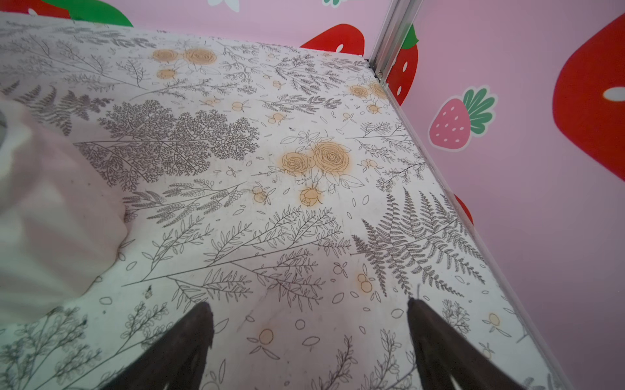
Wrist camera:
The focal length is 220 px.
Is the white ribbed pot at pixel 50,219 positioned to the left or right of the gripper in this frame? Horizontally, the white ribbed pot at pixel 50,219 is offset from the gripper to the left.
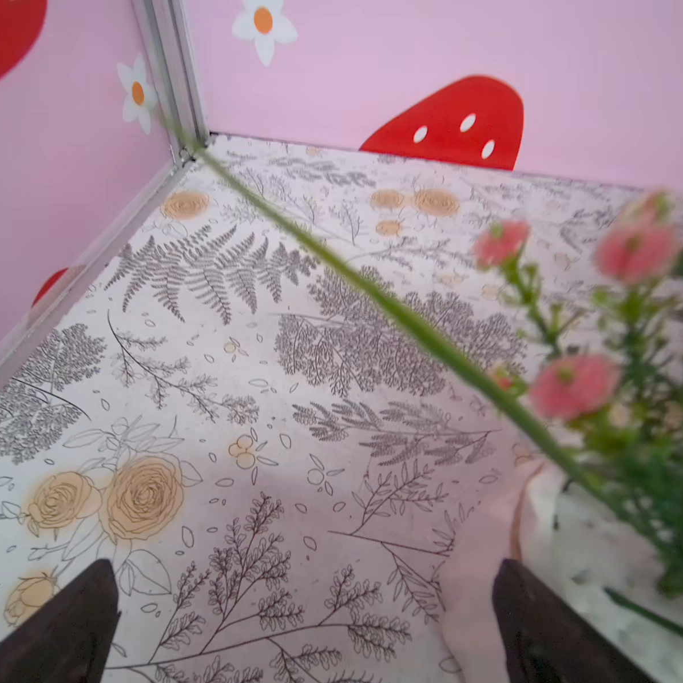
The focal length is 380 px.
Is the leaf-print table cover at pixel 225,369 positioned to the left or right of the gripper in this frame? Horizontally, the leaf-print table cover at pixel 225,369 is offset from the gripper to the left.
